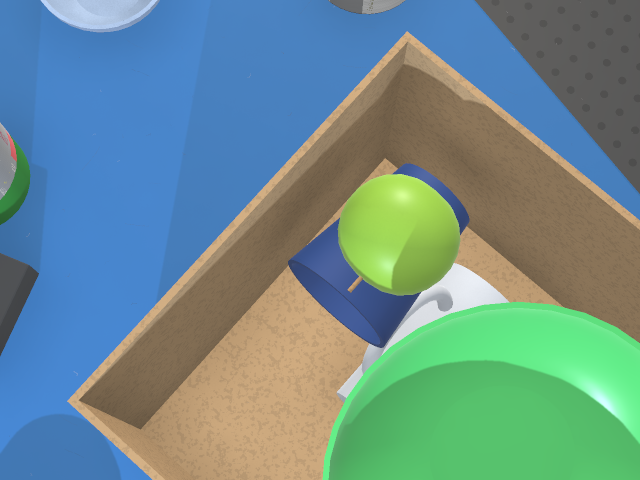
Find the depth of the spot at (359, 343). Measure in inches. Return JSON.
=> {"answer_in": 32.5}
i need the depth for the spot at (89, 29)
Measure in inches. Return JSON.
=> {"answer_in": 33.1}
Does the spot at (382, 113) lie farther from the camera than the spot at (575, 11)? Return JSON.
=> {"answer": false}
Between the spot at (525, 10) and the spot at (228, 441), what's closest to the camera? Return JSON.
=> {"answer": "spot at (228, 441)"}
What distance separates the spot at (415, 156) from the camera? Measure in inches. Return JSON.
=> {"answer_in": 31.4}
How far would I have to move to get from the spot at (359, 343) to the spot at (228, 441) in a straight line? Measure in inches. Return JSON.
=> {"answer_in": 4.3}
